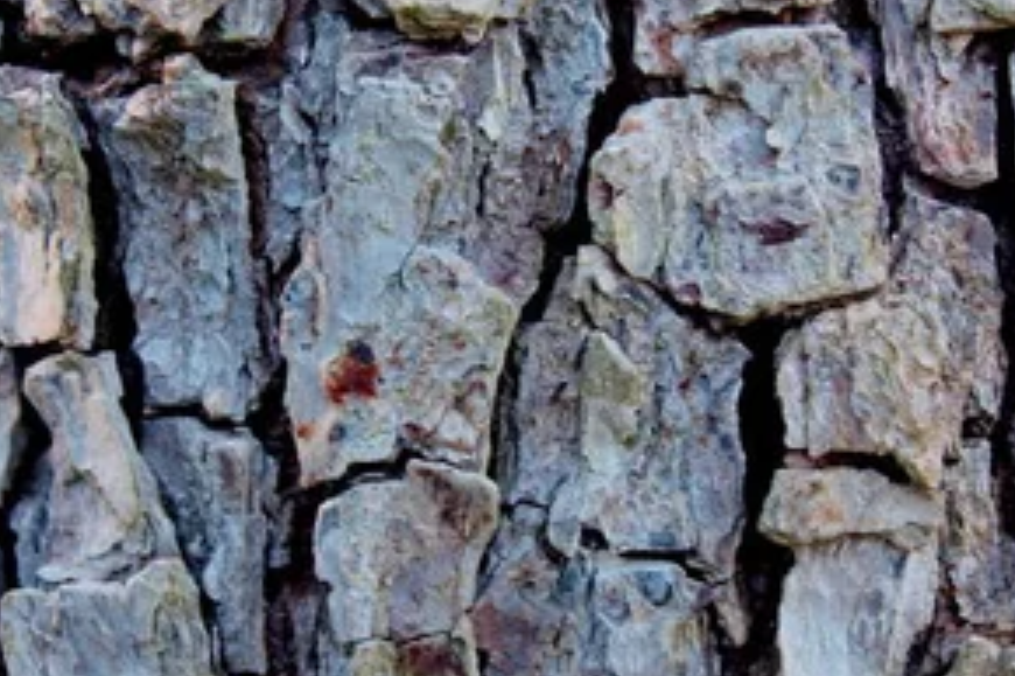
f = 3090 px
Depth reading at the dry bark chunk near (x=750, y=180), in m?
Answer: 0.408 meters.
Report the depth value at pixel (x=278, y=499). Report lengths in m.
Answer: 0.419 meters.
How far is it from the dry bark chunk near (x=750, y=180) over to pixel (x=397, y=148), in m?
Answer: 0.047 meters.
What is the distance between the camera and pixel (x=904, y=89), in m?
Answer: 0.411 meters.
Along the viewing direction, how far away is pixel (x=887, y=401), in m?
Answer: 0.408 meters.
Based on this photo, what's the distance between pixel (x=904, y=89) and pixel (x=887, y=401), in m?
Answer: 0.042 meters.
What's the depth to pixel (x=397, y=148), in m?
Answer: 0.409 meters.
